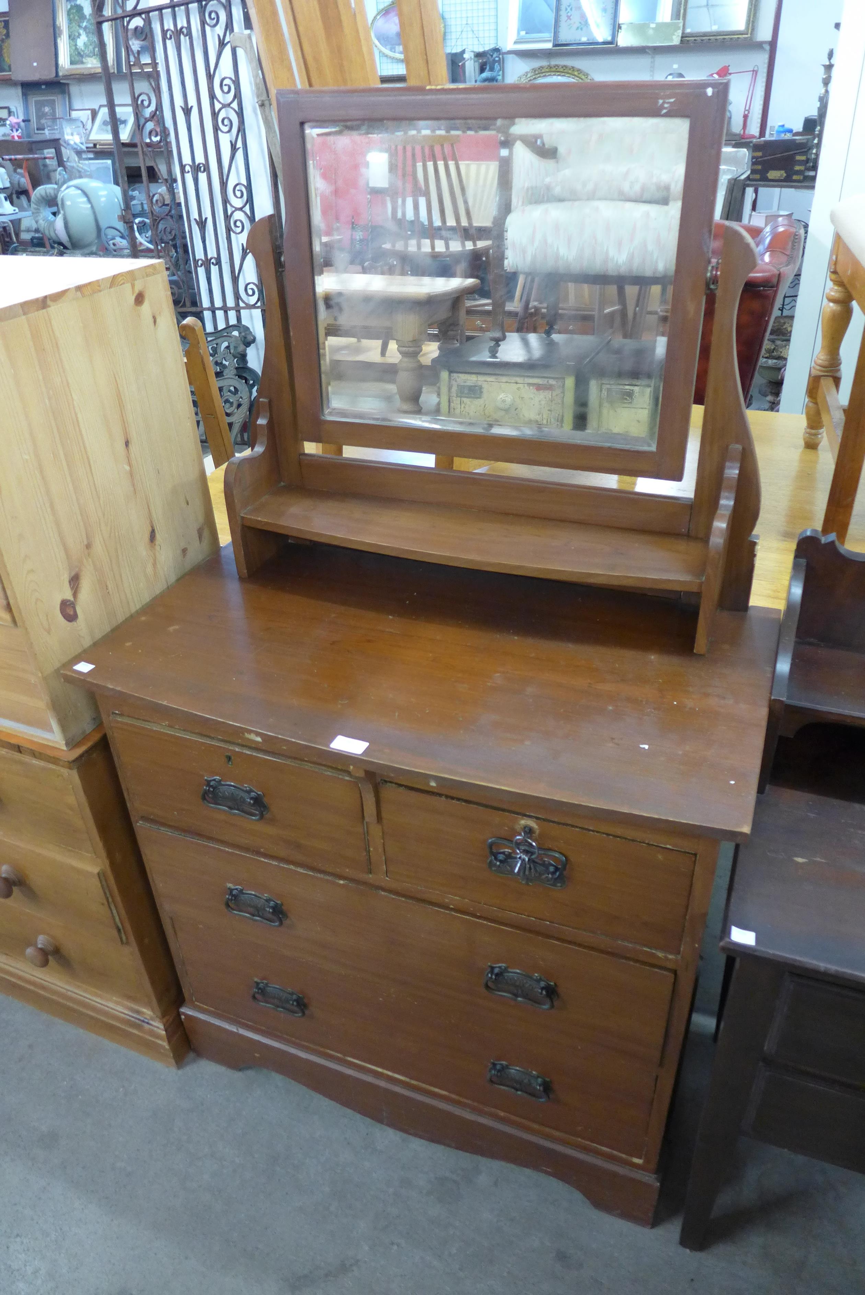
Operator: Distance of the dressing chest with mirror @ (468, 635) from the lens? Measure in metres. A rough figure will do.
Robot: roughly 1.7 metres
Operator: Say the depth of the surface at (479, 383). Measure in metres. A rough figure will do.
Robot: roughly 1.7 metres
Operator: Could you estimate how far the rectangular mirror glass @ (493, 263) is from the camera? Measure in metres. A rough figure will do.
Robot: roughly 1.6 metres
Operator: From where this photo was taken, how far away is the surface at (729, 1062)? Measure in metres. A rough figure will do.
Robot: roughly 1.5 metres
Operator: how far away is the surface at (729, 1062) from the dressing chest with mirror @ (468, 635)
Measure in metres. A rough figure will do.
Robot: roughly 0.7 metres
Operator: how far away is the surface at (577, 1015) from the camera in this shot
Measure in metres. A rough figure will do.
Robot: roughly 1.6 metres
